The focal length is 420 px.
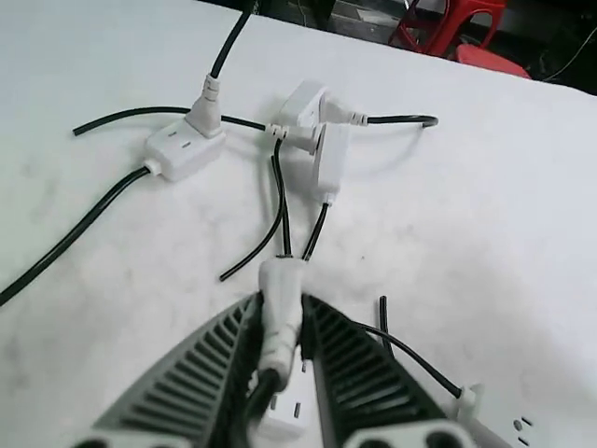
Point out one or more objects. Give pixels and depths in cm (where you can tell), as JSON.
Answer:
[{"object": "white outlet socket", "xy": [285, 419], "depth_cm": 21.0}, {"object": "white two-prong plug", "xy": [280, 323]}]

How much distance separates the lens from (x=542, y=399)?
0.836 feet

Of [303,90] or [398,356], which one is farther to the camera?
[303,90]

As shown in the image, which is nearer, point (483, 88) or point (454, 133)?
point (454, 133)

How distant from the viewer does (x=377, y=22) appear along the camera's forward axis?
6.663 ft

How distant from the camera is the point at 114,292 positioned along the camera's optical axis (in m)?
0.23

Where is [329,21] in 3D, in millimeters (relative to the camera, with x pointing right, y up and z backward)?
(142, 916, -1916)

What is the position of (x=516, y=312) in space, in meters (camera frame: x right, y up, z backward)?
(0.149, -0.060, -0.290)

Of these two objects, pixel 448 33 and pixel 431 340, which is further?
pixel 448 33

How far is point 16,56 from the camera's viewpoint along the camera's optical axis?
31.2cm

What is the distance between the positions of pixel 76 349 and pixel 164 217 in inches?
3.53

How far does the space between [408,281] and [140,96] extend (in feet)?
0.78

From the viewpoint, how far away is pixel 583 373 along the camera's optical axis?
0.895ft

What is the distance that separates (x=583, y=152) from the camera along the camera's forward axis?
0.45 m

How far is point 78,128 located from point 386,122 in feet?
0.78

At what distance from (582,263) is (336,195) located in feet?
0.70

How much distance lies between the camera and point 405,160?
0.36 metres

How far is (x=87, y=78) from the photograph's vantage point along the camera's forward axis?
12.49 inches
